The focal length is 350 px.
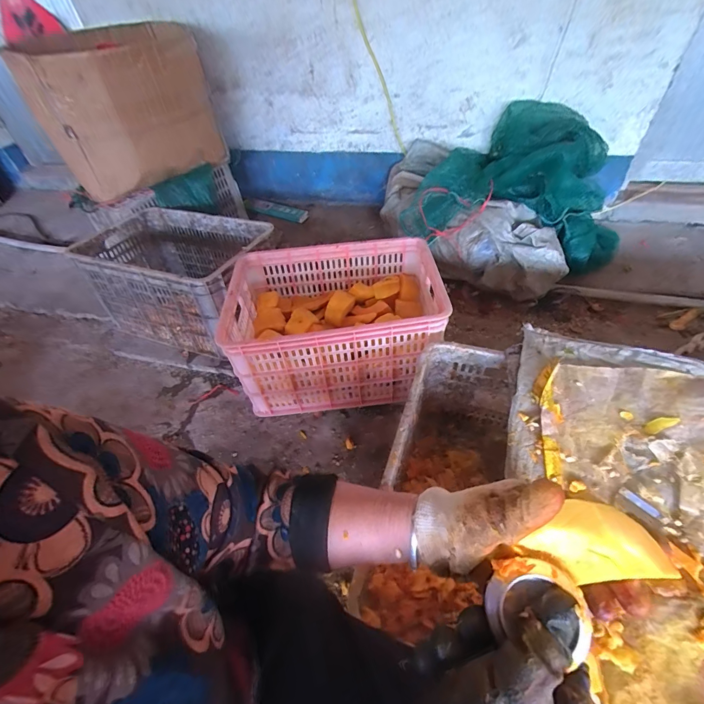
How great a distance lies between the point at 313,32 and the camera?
1.137 m

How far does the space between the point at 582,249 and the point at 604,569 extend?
4.100 ft

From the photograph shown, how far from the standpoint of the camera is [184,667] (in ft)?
0.704

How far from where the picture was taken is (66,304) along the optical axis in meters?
1.364

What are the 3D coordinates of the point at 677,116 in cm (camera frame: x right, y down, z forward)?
(111.1, -80.5, 121.0)

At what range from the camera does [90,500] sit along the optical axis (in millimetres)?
180

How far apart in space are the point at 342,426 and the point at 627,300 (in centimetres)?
104.9

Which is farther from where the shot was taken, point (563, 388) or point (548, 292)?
point (548, 292)

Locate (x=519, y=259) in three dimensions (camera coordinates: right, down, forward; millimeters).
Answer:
(537, -296, 1133)

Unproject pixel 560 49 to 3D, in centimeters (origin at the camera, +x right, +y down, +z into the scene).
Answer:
(61.4, -89.0, 104.2)

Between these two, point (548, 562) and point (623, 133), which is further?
point (623, 133)

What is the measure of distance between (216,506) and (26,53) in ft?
4.139

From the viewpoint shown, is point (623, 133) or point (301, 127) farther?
point (301, 127)

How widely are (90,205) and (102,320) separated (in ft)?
1.313

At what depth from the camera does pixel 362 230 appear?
160.1cm

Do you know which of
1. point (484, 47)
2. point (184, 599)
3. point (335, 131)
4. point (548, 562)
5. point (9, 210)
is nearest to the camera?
point (184, 599)

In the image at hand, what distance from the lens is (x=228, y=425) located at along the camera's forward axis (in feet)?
3.308

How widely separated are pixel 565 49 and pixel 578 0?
0.108 metres

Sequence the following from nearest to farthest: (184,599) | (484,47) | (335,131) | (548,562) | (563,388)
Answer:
(184,599) < (548,562) < (563,388) < (484,47) < (335,131)

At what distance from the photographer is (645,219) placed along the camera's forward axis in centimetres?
134.8

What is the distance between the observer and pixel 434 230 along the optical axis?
1197 millimetres

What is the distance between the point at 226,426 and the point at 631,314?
1324mm

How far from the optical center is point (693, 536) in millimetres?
462
